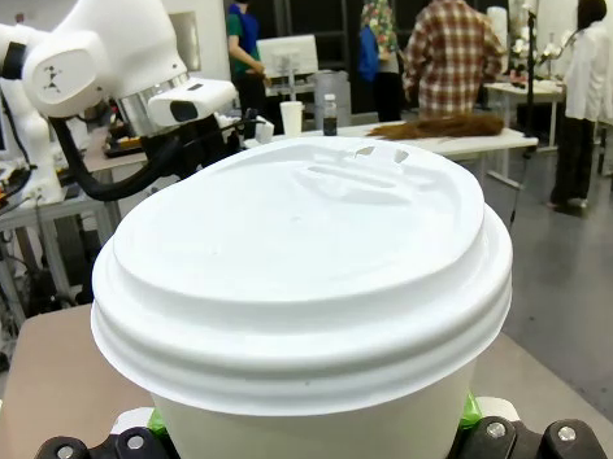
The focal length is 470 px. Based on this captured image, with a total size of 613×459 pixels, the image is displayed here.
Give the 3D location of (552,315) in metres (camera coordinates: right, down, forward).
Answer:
(1.304, 0.445, 2.244)

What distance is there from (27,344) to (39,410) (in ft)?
0.648

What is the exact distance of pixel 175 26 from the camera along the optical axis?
5.699 meters

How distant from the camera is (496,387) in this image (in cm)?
60.1

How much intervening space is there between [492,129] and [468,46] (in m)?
0.454

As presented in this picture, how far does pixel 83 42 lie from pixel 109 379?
0.496m

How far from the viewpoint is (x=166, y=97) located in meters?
0.463

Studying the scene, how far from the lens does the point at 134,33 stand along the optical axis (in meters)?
0.440

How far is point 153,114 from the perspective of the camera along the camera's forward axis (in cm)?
47.2

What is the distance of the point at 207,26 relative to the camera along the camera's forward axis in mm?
5869

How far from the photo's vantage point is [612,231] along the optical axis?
3.073 m

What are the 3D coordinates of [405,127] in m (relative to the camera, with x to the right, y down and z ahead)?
(0.448, -0.458, 2.069)

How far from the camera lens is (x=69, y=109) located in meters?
0.446

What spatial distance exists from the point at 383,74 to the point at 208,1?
294.3cm

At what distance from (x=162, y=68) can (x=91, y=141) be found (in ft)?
7.527

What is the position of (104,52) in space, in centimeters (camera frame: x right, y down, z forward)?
(-20.1, -18.1, 42.5)

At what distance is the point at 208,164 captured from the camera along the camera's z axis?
1.788 feet

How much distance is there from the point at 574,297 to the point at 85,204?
8.501ft

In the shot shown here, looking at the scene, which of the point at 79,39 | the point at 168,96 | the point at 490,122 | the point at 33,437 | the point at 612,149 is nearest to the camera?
the point at 79,39

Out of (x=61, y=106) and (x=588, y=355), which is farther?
(x=588, y=355)

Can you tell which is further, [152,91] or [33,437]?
[33,437]

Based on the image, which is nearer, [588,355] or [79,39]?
[79,39]

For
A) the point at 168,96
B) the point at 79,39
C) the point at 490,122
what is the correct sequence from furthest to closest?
the point at 490,122 → the point at 168,96 → the point at 79,39
